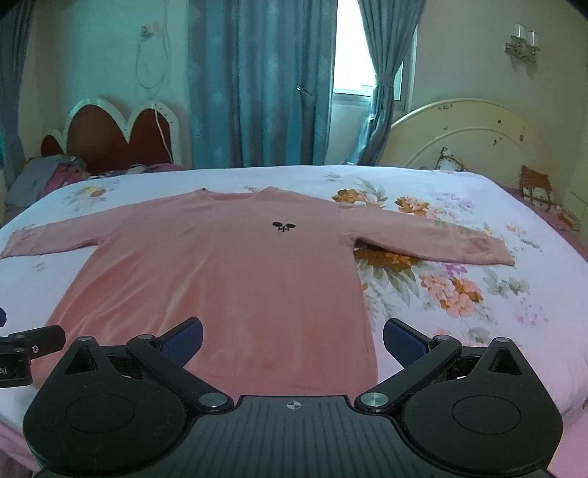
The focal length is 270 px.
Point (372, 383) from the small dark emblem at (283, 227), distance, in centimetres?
That's roughly 34.5cm.
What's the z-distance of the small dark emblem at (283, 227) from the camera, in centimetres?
The small dark emblem at (283, 227) sits about 53.1cm away.
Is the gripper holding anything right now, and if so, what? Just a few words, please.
Nothing, it's empty.
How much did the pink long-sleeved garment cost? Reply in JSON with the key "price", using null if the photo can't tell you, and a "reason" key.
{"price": null, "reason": "The photo doesn't show what it cost."}
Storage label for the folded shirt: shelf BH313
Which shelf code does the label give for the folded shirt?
The label gives shelf BH313 for the folded shirt.
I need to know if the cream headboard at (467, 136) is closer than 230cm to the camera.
Yes.
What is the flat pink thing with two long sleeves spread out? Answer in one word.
Shirt
